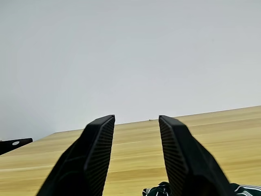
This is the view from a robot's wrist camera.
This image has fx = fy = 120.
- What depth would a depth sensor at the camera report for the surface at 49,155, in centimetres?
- 46.4 cm
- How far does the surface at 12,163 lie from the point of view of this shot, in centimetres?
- 43.4 cm
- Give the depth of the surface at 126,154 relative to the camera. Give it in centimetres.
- 39.8 cm
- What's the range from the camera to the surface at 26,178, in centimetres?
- 33.1 cm
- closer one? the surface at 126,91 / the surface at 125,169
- the surface at 125,169
